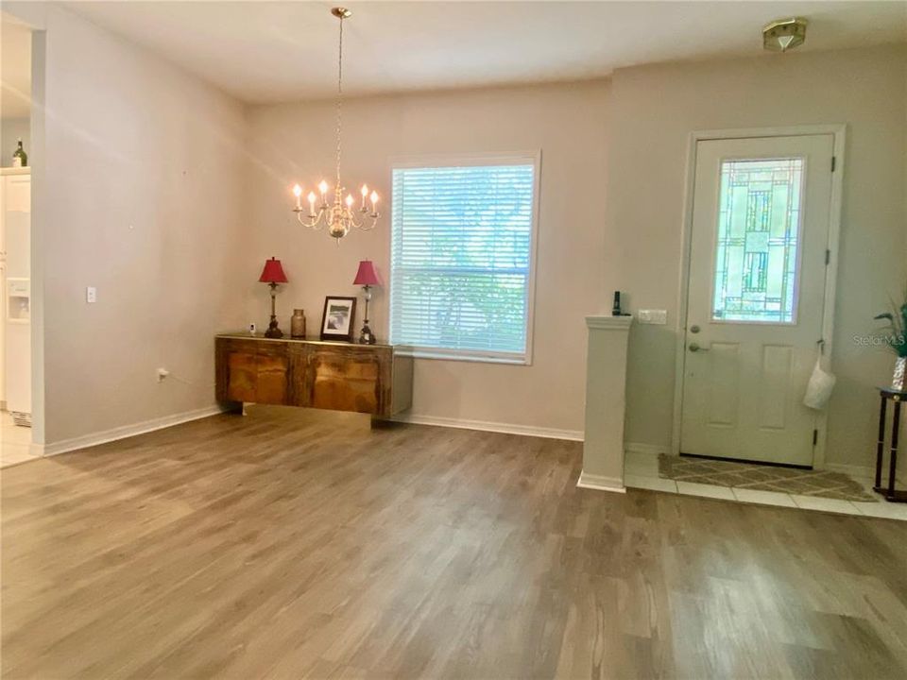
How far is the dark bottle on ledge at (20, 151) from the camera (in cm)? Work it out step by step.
Opposite edges: (19, 139), (19, 167)
True size ~ 25.1 cm
Size in the image = 167 - 139 = 28 px
Focal length ~ 560 px
Depth = focal length * true size / size in the image = 560 * 25.1 / 28 = 502.0 cm
